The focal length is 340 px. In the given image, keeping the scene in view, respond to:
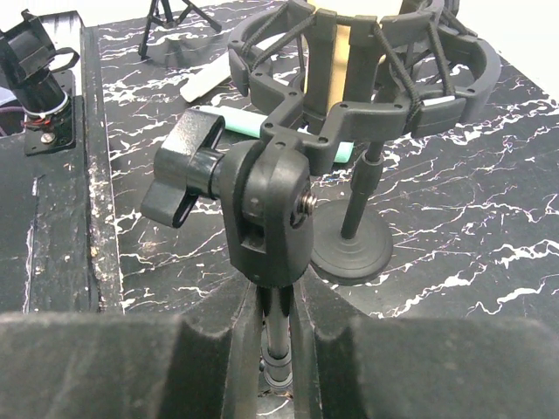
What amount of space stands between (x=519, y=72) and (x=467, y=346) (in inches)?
29.29

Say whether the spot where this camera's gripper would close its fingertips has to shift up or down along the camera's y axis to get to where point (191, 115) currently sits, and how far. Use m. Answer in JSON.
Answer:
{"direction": "up", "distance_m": 0.048}

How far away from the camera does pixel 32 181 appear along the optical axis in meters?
0.469

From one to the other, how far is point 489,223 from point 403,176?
0.120 metres

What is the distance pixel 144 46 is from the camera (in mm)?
626

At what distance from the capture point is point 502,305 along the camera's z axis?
36.7 centimetres

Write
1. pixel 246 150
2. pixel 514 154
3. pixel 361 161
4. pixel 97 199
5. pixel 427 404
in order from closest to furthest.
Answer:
pixel 427 404 → pixel 246 150 → pixel 361 161 → pixel 97 199 → pixel 514 154

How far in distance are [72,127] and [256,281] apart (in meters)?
0.553

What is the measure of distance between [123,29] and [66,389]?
81.9 cm

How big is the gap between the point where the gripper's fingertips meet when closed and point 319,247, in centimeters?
24.7

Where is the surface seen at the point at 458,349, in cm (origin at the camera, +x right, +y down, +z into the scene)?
(1.7, 1.3, 3.2)

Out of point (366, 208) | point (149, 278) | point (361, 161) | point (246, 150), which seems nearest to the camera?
point (246, 150)

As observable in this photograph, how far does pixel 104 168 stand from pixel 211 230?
0.198 meters

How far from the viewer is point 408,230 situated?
1.384ft

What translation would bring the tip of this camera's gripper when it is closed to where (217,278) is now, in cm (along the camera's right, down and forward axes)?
(-6.9, 5.5, 23.8)

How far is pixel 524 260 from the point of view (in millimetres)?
397

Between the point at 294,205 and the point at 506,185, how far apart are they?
0.485 metres

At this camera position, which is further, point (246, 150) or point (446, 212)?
point (446, 212)

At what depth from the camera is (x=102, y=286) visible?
0.391 m

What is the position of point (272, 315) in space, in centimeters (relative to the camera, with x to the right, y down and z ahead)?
(-0.2, 3.3, 11.2)

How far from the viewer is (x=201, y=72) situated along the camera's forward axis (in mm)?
556

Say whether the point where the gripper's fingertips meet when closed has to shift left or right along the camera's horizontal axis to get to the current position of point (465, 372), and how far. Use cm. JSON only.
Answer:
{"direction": "right", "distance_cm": 1.8}

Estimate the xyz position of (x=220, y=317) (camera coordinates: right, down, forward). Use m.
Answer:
(-0.013, 0.024, 0.077)

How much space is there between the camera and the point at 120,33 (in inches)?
26.69

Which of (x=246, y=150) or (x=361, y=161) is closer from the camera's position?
(x=246, y=150)

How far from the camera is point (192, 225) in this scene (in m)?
0.427

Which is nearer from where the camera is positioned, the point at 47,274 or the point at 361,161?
the point at 361,161
